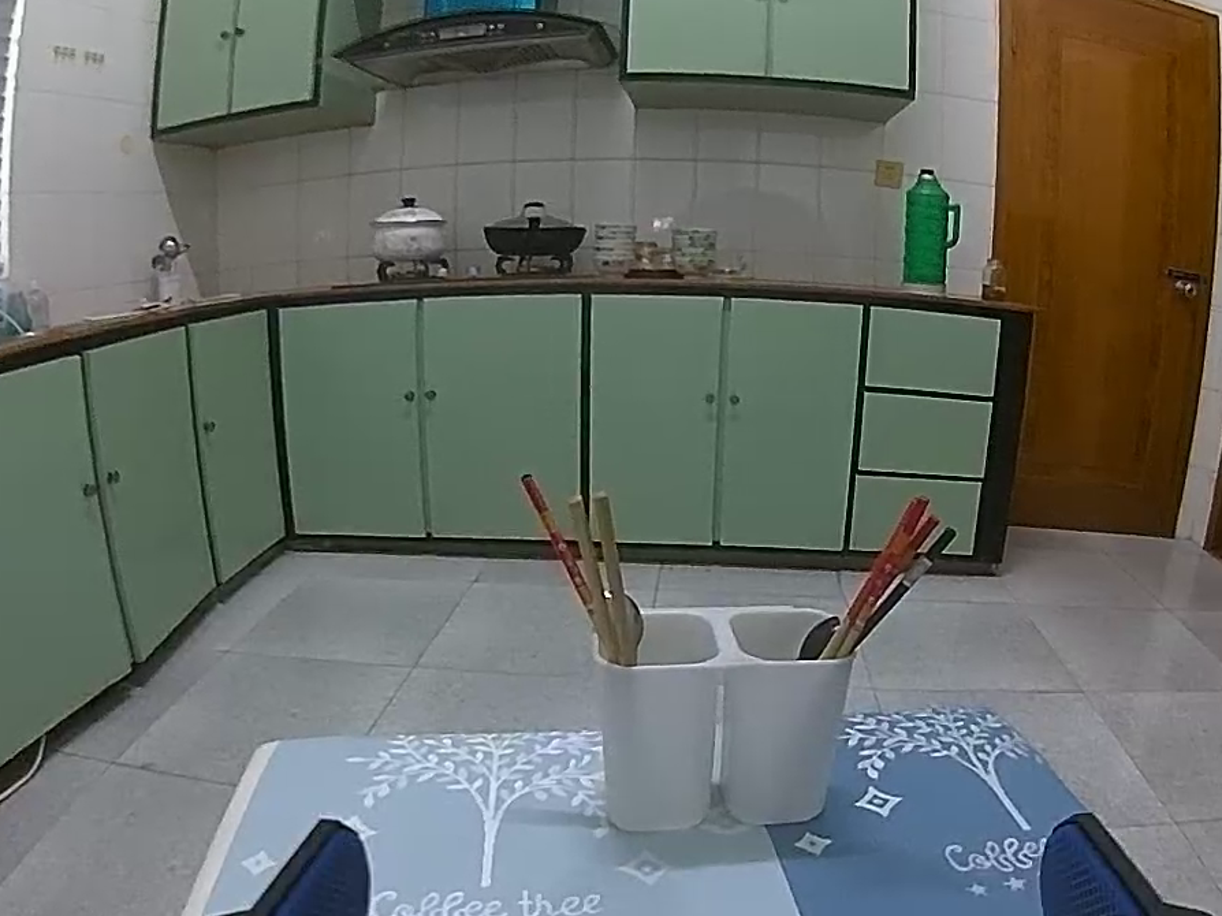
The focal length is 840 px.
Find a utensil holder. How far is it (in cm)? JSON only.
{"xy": [775, 736], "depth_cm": 49.3}
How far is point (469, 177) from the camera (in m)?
2.456
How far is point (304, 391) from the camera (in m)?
2.200
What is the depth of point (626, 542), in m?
2.359
